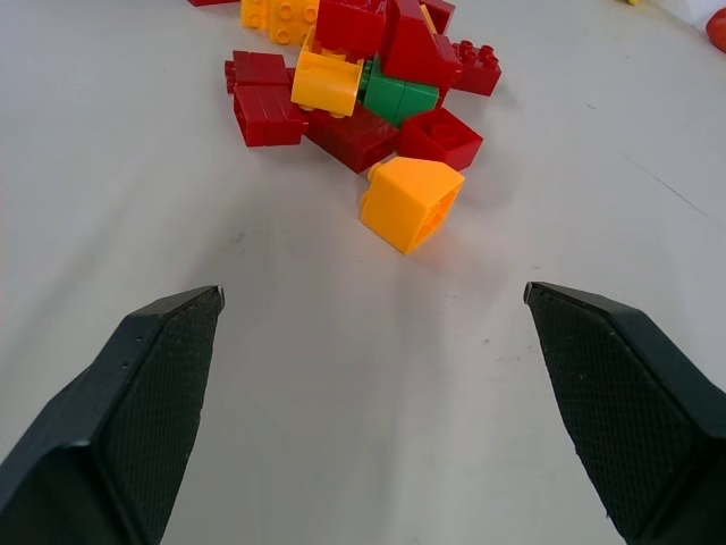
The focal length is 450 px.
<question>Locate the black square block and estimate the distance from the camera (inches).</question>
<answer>Not in this picture.</answer>
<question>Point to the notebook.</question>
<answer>No notebook visible.</answer>
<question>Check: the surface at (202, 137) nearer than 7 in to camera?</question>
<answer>No.</answer>
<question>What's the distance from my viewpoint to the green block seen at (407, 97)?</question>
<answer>9.1 in.</answer>
